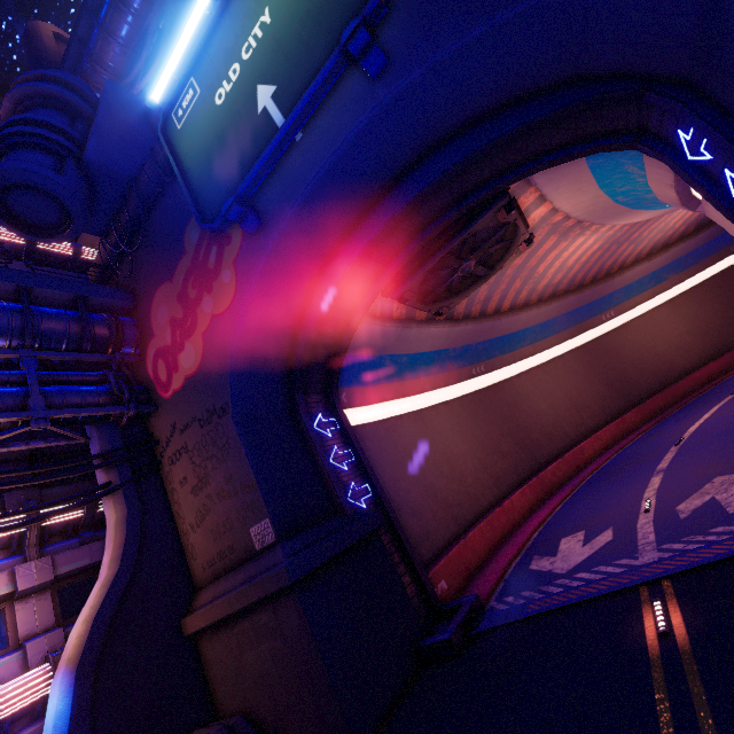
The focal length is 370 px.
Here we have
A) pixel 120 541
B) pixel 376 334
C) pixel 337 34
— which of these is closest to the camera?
pixel 337 34

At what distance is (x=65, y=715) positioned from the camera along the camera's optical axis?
8.43 m

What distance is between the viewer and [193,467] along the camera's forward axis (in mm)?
12211

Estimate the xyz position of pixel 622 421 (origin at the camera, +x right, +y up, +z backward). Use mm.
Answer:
(19404, -4142, -27906)

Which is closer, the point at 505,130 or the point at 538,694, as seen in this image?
the point at 538,694

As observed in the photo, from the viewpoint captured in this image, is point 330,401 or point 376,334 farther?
point 376,334

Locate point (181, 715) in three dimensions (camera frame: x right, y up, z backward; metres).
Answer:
(-5.03, -9.45, -9.97)

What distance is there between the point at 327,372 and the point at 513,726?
11378 mm

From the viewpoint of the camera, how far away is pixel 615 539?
37.6ft

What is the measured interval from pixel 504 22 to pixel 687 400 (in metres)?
31.3

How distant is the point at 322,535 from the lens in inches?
418

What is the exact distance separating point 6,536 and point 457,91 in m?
18.3

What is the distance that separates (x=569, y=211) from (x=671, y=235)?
2371 centimetres

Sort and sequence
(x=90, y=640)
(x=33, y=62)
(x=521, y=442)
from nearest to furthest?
(x=90, y=640) → (x=521, y=442) → (x=33, y=62)

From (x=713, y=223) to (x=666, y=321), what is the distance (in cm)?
930

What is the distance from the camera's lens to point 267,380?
1255cm

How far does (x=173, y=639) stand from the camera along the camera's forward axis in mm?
10789

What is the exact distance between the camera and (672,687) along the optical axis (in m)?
5.47

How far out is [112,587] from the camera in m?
10.3

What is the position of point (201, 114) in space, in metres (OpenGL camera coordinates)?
(-5.15, 7.86, -11.41)

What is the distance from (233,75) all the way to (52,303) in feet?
32.0

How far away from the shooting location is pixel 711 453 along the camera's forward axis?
14289mm

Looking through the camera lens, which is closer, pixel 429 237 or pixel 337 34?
pixel 337 34
